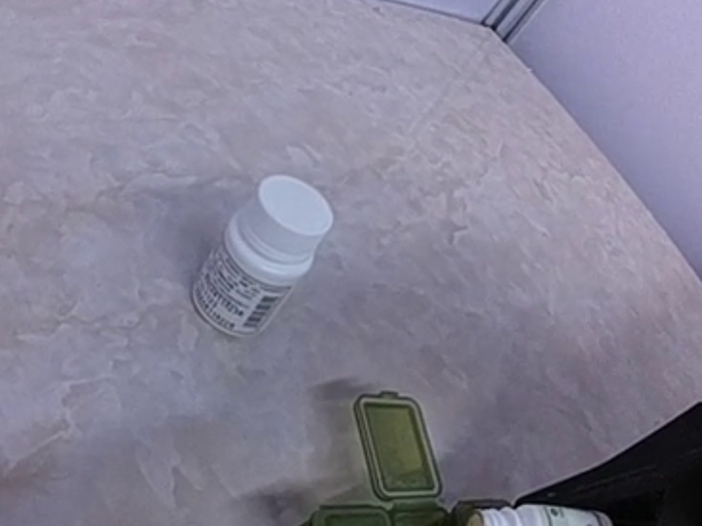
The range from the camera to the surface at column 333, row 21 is 50 cm.
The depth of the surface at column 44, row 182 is 26 cm.
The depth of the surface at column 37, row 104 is 28 cm.
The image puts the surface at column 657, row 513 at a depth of 21 cm.
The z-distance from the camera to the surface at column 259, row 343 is 26 cm.
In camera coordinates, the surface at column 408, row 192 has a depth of 39 cm.
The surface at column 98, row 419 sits 20 cm from the camera.
